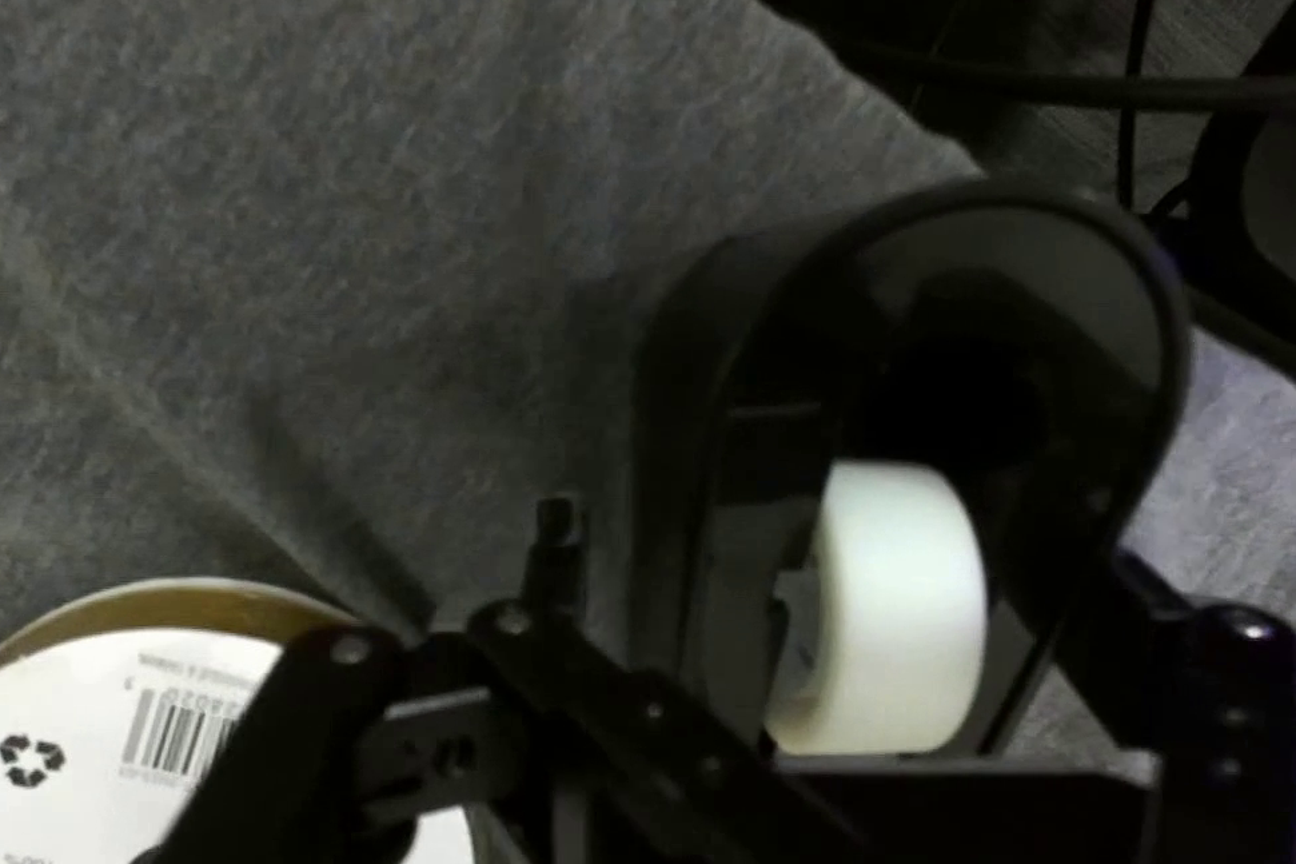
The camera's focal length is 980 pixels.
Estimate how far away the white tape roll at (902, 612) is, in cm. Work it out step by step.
Physical size: about 2.4 cm
Edge pixels: (819, 601), (985, 643)
Size in pixels = sqrt((985 - 819)^2 + (643 - 601)^2) = 171 px
Depth = focal length * physical size / size in pixels = 980 * 2.4 / 171 = 13.8 cm
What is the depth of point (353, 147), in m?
0.16
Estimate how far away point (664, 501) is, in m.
0.15
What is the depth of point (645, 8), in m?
0.17
